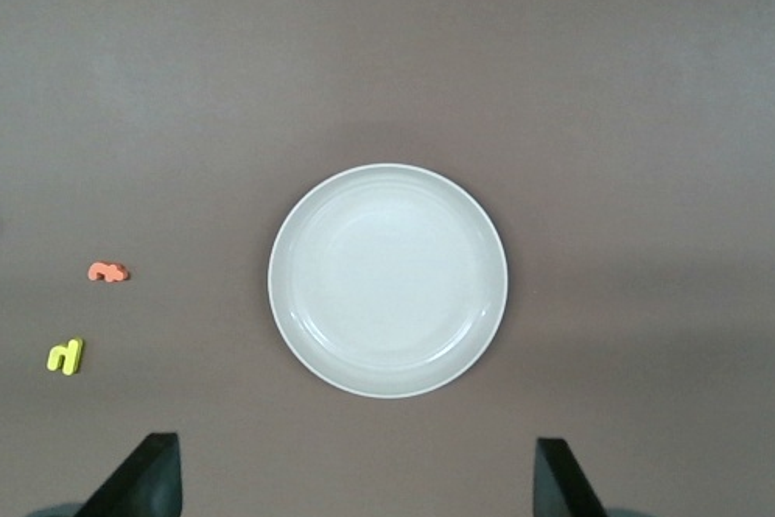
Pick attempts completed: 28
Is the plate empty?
Yes, there is nothing on the plate.
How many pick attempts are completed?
28 pick attempts
Determine the axial distance between the fingertips and the beige plate at (386, 281). Answer in a sentence.
Along the tool axis, the beige plate at (386, 281) sits beyond the tool tip by 356 millimetres.
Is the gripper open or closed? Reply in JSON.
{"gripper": "open"}
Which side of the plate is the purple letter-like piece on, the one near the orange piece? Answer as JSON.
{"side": "left", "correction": "the piece near the orange one is yellow, not purple"}
